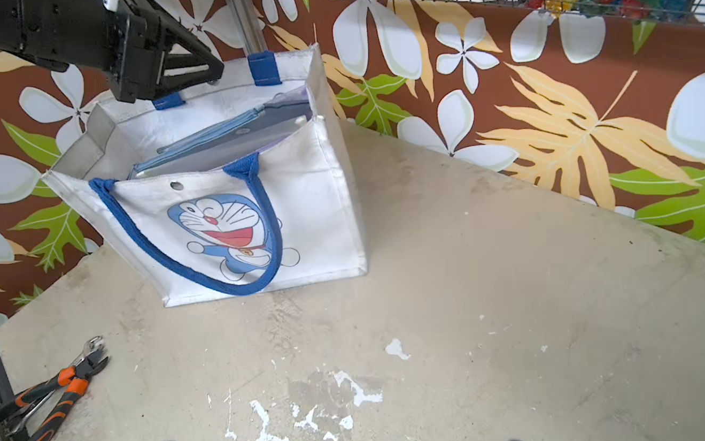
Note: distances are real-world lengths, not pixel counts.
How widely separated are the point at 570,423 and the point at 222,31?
2.799 ft

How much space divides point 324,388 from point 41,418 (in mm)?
393

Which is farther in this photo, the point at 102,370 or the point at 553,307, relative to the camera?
the point at 102,370

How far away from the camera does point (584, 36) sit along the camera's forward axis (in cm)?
43.7

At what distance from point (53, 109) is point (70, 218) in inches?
7.16

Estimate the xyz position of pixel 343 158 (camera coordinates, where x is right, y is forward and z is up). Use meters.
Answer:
(-0.010, 0.415, 0.063)

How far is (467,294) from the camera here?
460mm

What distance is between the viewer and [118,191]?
0.358m

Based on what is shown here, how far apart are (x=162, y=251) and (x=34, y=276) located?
1.294ft

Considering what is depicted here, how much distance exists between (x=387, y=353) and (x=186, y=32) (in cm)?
37.2

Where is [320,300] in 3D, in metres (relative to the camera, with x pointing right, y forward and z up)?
(-0.045, 0.494, -0.106)

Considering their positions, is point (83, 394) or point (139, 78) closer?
point (139, 78)

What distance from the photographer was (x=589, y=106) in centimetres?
47.4

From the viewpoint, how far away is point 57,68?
0.299 m

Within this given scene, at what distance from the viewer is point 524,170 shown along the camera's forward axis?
1.930ft

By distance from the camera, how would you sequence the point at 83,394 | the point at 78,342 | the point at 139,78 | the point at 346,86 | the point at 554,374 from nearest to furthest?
the point at 139,78 → the point at 554,374 → the point at 83,394 → the point at 78,342 → the point at 346,86

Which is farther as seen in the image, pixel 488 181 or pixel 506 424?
pixel 488 181

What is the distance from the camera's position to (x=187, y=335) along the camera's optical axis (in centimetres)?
49.4

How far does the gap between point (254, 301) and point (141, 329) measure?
180mm

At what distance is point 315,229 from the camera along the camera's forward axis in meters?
0.452

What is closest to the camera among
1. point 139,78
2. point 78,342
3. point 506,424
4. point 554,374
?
point 139,78

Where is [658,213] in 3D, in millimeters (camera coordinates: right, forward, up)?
(400, 490, 5)

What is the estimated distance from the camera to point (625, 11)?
0.278 meters
